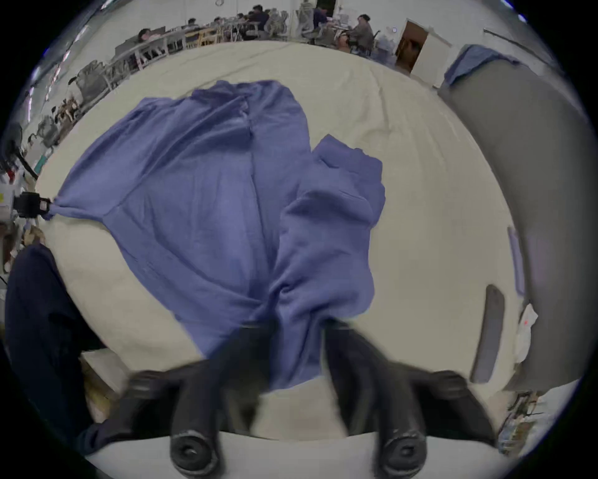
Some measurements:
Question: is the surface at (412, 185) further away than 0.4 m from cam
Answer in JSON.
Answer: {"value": false}

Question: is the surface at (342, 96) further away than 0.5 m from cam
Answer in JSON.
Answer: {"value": false}

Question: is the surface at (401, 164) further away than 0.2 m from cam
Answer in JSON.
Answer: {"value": true}

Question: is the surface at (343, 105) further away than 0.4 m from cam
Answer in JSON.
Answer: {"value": false}

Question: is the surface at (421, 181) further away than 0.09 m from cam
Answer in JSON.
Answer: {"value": true}

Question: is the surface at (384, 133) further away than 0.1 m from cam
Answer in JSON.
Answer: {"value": true}

